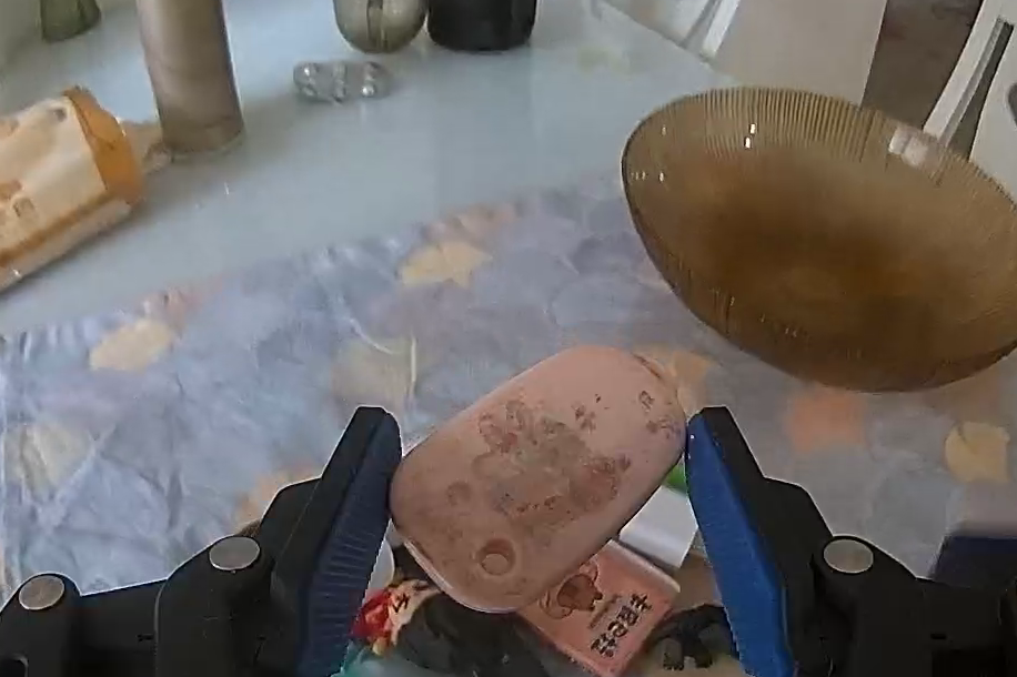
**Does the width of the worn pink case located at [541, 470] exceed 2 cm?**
yes

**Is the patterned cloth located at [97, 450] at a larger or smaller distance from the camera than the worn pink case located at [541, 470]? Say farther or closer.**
farther

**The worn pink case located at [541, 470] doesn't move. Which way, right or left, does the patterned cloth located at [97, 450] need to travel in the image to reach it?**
right

